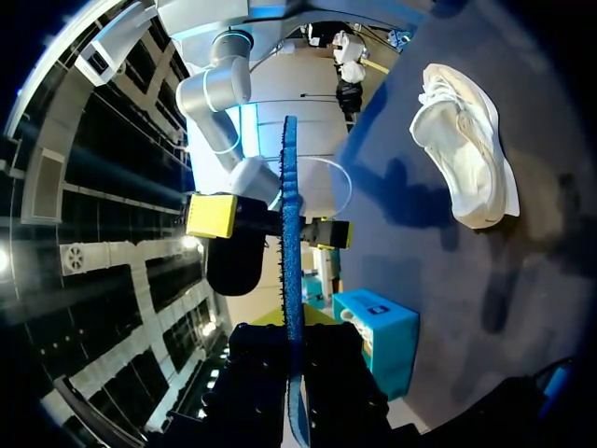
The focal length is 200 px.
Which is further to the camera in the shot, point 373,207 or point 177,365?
point 177,365

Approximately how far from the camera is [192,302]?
4.766 metres

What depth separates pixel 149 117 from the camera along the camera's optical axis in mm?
3219

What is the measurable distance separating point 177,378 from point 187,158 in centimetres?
609.5

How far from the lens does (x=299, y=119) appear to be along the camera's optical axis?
2161mm

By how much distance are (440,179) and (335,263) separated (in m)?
1.803

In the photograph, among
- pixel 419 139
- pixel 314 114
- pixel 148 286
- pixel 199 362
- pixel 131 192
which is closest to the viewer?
pixel 419 139

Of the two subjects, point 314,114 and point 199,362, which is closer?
point 314,114

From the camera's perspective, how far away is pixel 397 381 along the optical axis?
373 millimetres

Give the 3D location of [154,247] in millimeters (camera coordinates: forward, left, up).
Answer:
(3674, 3271, -440)

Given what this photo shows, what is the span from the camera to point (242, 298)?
2.447 meters

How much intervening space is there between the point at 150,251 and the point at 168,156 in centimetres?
250.4

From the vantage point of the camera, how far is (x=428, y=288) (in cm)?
36.8

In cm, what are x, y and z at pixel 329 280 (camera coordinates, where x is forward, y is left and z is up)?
(193.0, -33.5, -52.3)

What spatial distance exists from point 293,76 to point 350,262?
246.6 centimetres

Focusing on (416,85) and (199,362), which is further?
(199,362)

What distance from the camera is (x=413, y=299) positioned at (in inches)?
16.72

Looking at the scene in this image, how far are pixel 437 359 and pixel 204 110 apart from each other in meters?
0.811

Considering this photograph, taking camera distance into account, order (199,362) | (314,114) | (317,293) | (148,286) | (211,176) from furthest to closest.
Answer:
(199,362), (148,286), (314,114), (317,293), (211,176)

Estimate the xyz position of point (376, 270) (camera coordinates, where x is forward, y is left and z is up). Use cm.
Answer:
(64.1, -27.9, -14.5)

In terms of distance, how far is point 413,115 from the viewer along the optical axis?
34.2cm

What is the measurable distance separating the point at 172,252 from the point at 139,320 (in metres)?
2.037

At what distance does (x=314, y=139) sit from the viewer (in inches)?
86.68
